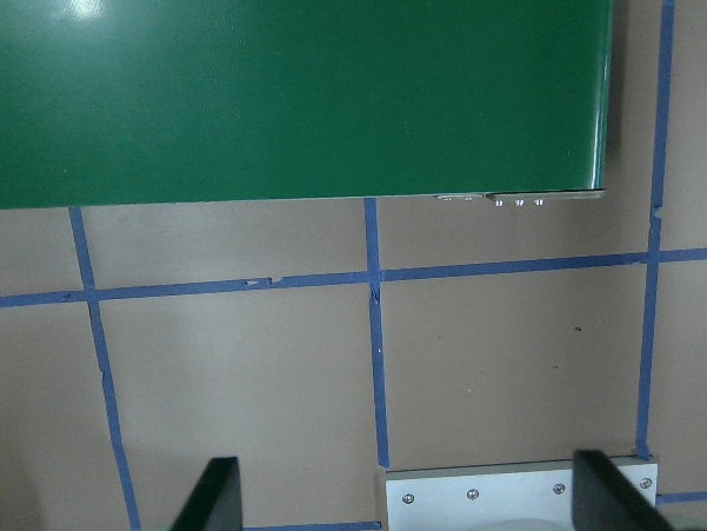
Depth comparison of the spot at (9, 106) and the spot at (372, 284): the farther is the spot at (372, 284).
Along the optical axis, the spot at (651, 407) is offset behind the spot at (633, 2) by 8 centimetres.
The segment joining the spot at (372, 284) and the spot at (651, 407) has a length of 28 centimetres.
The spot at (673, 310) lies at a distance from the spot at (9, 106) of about 54 centimetres.
